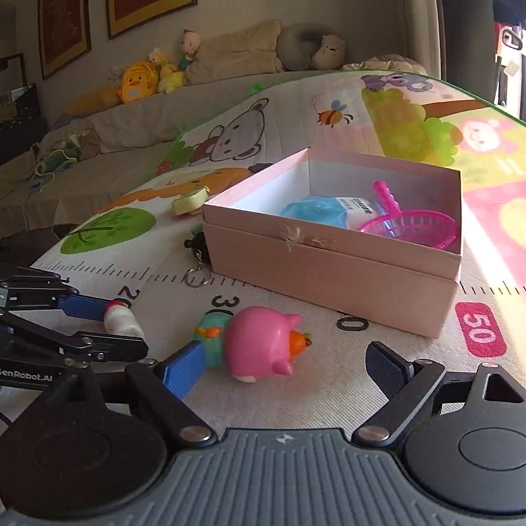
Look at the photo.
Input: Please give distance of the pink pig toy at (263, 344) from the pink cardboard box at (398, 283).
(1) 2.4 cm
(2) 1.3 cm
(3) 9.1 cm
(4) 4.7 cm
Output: (3) 9.1 cm
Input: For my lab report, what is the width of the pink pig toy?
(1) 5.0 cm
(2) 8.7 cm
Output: (1) 5.0 cm
